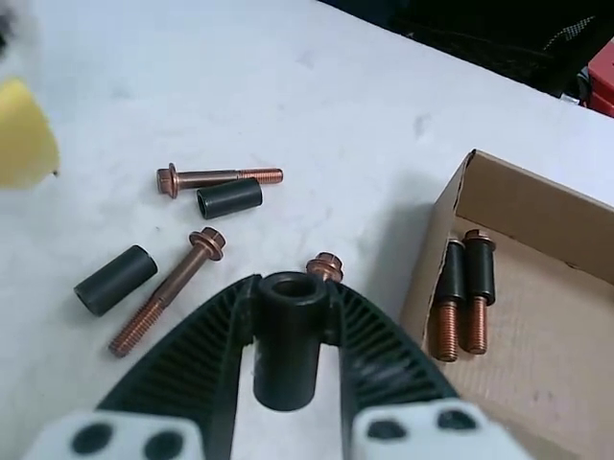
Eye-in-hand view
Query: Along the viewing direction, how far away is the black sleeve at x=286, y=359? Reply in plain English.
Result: The distance between the lens and the black sleeve at x=286, y=359 is 12.2 centimetres.
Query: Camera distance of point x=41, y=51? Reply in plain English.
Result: Point x=41, y=51 sits 33.3 centimetres from the camera.
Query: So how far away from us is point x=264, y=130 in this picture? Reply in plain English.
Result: The picture puts point x=264, y=130 at a depth of 32.5 centimetres.
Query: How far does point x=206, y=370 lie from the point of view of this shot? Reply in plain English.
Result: The picture puts point x=206, y=370 at a depth of 9.2 centimetres.
